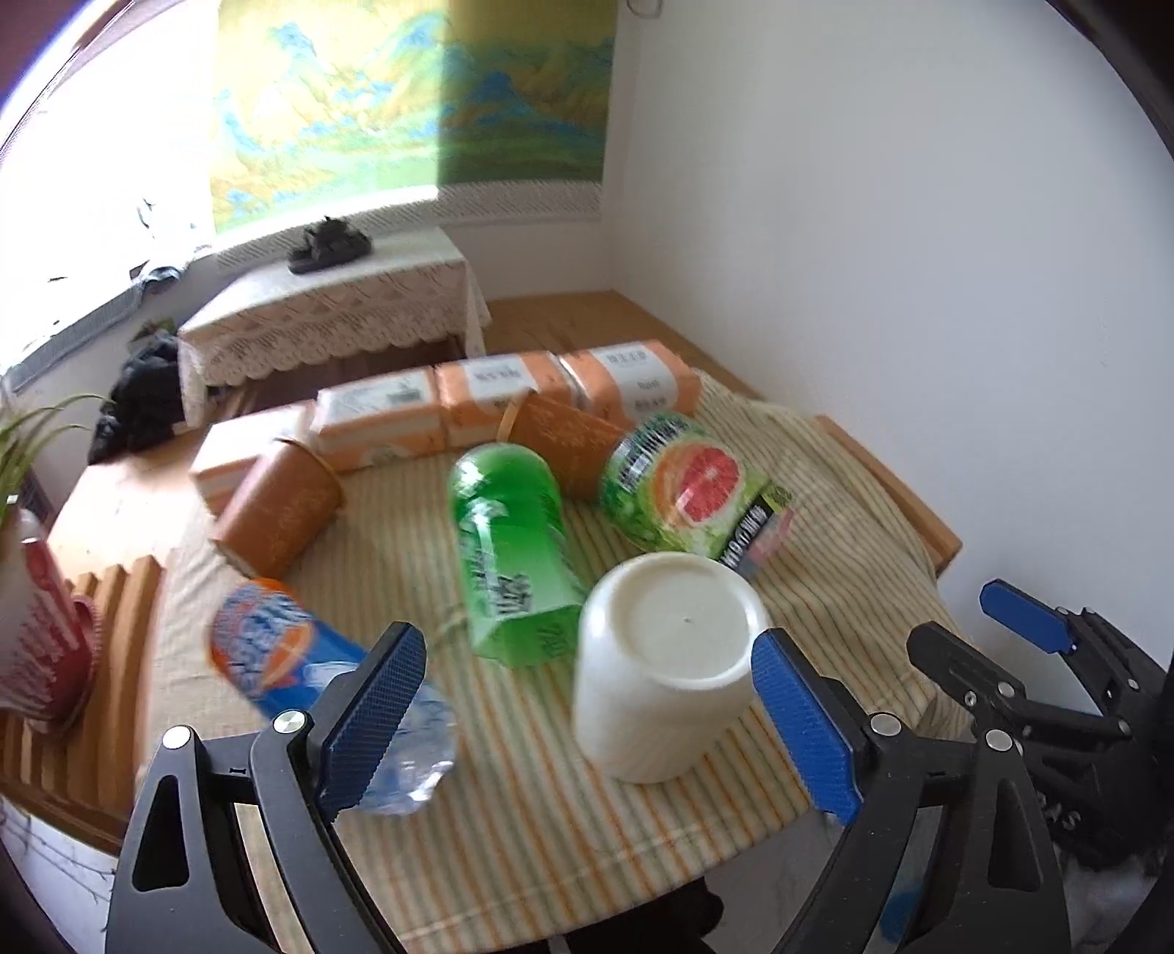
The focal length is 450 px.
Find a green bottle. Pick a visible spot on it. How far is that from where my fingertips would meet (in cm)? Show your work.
Where the fingertips would meet: pixel (589, 617), depth ~ 13.1 cm
Green bottle: pixel (519, 581), depth ~ 20.6 cm
Ahead = object depth - fingertip depth = 20.6 - 13.1 = 7.5 cm
Right of the fingertips ~ -3.2 cm
Down from the fingertips ~ 0.3 cm
Straight-line distance = sqrt(ahead**2 + right**2 + down**2) = sqrt(7.5**2 + (-3.2)**2 + 0.3**2) = 8.2 cm
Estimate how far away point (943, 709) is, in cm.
20.9
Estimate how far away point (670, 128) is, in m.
1.11
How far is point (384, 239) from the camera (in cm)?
115.3
